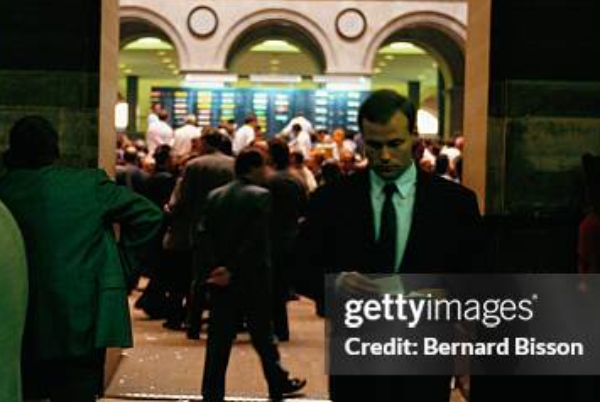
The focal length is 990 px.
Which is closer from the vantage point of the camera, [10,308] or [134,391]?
[10,308]

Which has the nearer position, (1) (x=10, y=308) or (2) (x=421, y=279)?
(1) (x=10, y=308)

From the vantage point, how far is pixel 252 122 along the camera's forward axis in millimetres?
16792

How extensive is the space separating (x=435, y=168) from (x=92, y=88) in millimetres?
6001

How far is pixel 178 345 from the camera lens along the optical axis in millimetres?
10331

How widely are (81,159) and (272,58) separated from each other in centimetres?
2977

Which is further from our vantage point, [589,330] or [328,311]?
[589,330]

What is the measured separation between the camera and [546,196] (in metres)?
8.24

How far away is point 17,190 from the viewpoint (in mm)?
4403

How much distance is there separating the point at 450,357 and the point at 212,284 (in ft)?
12.7

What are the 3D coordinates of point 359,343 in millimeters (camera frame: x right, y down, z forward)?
(237, 576, 4008)

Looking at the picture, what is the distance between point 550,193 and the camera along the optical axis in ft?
27.1

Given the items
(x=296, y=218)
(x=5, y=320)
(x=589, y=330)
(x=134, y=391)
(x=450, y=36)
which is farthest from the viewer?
(x=450, y=36)

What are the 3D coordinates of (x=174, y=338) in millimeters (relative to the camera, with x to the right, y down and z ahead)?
(-1364, 1504, 10717)

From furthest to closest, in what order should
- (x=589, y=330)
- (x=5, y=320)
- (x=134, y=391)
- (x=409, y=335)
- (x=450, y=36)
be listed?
(x=450, y=36) > (x=134, y=391) > (x=589, y=330) > (x=409, y=335) > (x=5, y=320)

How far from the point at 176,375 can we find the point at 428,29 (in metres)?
23.6

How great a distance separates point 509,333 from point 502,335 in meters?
0.09

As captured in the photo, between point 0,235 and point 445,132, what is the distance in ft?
100

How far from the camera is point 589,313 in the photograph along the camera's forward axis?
23.0 ft

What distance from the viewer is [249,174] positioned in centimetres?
810

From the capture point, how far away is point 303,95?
28.2m

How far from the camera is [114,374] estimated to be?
8.87 m

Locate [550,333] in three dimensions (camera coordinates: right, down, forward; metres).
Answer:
(1.92, 1.02, 7.76)
